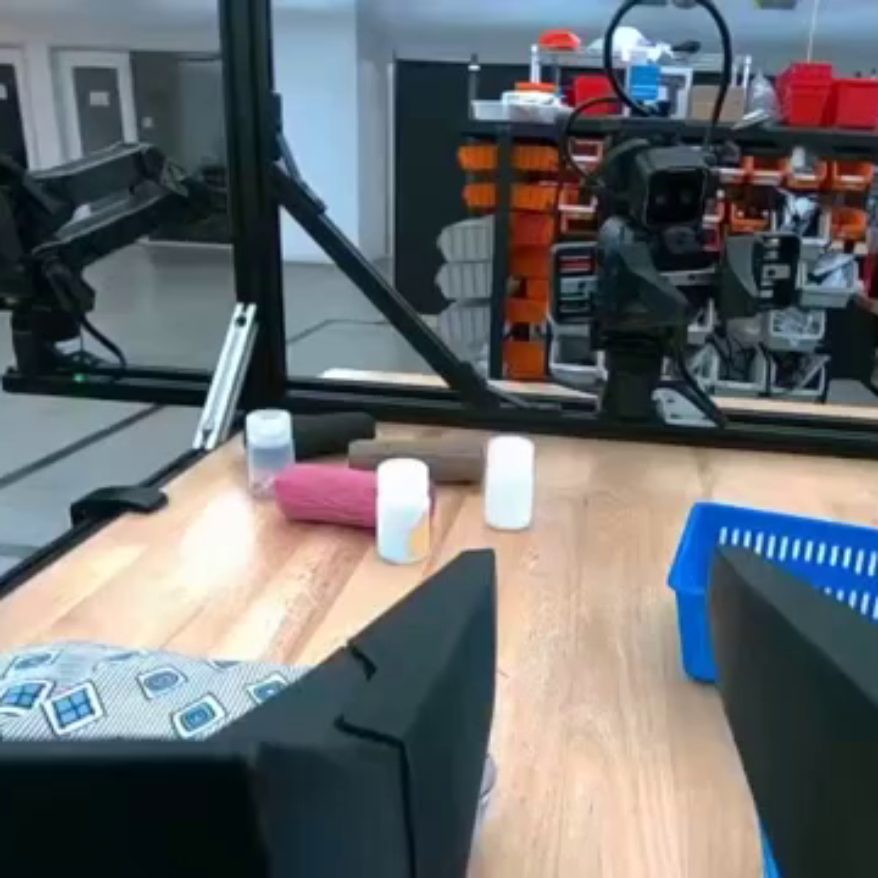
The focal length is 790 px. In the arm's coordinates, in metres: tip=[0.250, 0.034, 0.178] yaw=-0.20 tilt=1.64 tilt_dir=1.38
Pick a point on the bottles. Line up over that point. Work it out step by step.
Bottles: pixel (398, 508)
Going straight down, the gripper lands: below the picture
Error right in the picture ≈ -0.088 m
Error up in the picture ≈ 0.361 m
Picture right, in the arm's axes = (cos(yaw), sin(yaw)) = (cos(-0.20), sin(-0.20)) = (0.980, -0.199)
Picture up, in the arm's axes = (-sin(yaw), cos(yaw)) = (0.199, 0.980)
Move = error right × picture right + error up × picture up = -0.088 × (0.980, -0.199) + 0.361 × (0.199, 0.980) = (-0.014, 0.371) m
New position = tip + move = (0.250, 0.034) + (-0.014, 0.371) = (0.236, 0.405) m
Length of the move = √((-0.014)² + 0.371²) = 0.371 m
Lined up before moving (within 0.02 m)? 0.371 ≥ 0.02, so no
